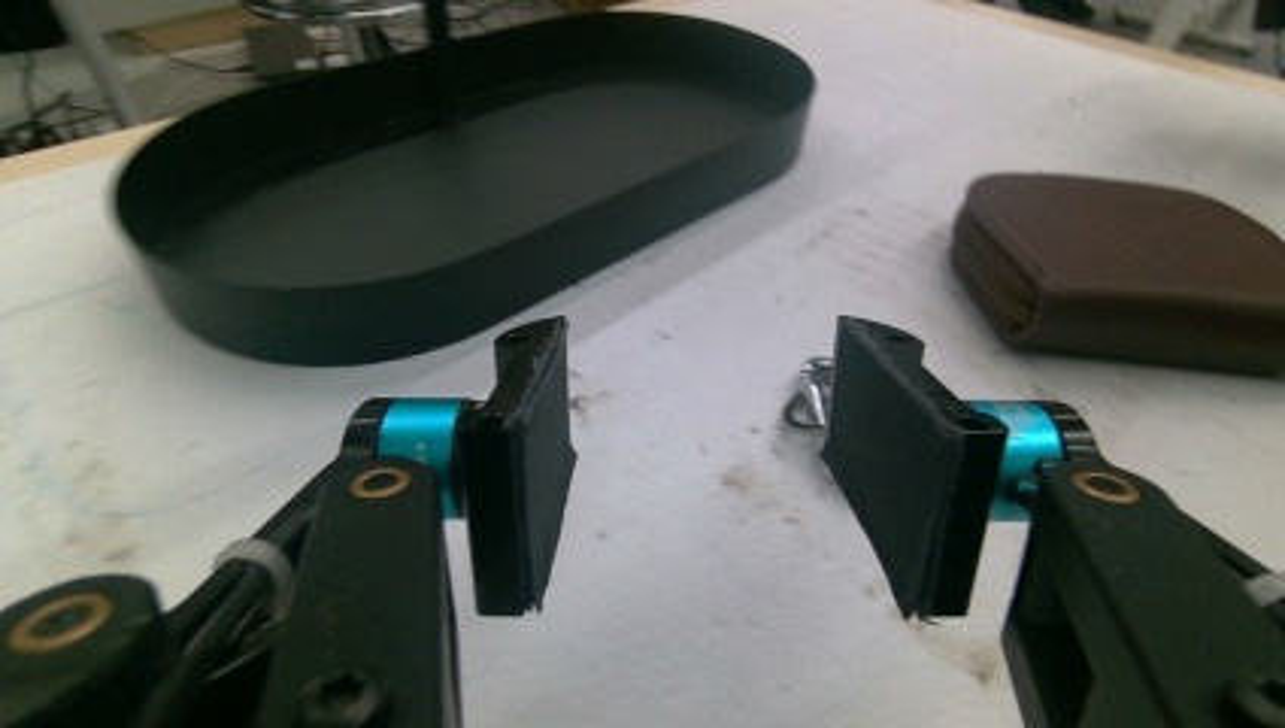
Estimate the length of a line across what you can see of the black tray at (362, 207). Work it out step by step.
Real size ≈ 24.3 cm
Opposite edges: (146, 266), (803, 110)
Size in pixels = sqrt((803 - 146)^2 + (266 - 110)^2) = 675 px
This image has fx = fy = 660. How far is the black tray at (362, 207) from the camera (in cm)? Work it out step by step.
Distance from the camera = focal length * real size / size in pixels = 660 * 24.3 / 675 = 23.8 cm
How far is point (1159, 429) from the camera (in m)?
0.20
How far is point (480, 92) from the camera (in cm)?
33.0
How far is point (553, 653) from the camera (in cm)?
14.2
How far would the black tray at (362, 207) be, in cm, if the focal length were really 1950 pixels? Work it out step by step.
Distance from the camera = focal length * real size / size in pixels = 1950 * 24.3 / 675 = 70.2 cm
